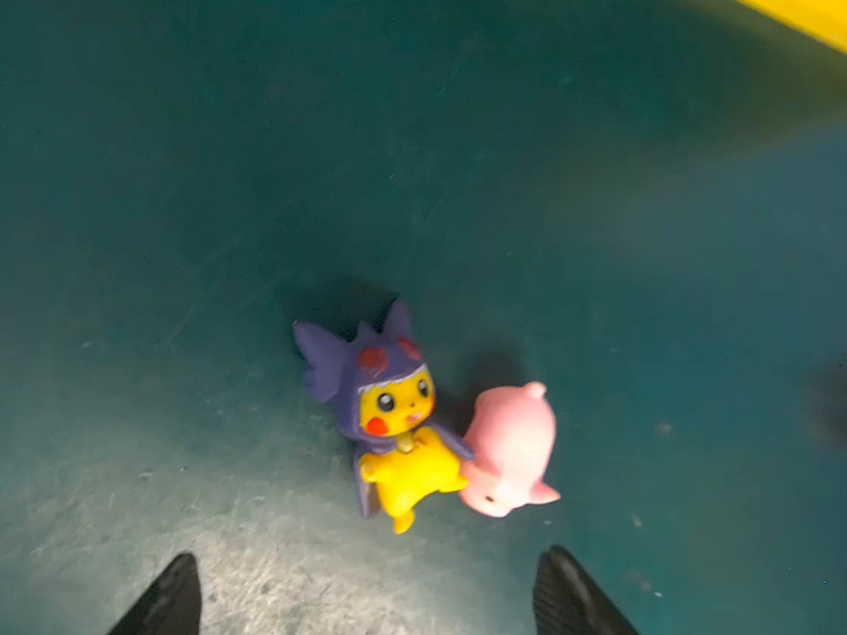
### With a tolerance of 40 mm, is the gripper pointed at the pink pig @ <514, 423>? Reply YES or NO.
NO

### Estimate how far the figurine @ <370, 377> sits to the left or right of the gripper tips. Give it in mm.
Right: 3 mm

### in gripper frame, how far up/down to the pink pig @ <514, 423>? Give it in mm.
Down: 33 mm

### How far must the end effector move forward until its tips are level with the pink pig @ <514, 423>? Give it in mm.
77 mm

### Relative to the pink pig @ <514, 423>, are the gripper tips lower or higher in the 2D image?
Lower

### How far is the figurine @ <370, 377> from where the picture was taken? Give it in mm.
161 mm

